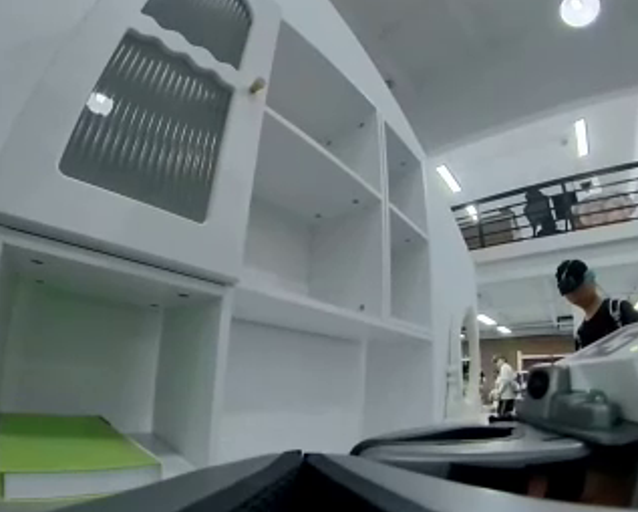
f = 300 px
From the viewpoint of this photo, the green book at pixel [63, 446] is 23.9 cm away.
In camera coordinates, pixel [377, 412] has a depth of 90.9 cm.
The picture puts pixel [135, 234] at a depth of 29.7 cm.
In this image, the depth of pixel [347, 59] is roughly 140.7 cm.
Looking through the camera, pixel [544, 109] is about 436.4 cm away.
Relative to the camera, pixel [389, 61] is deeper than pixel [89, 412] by 434.1 cm.
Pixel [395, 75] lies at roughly 494.3 cm from the camera.
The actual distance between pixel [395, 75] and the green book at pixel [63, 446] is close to 599.6 cm.
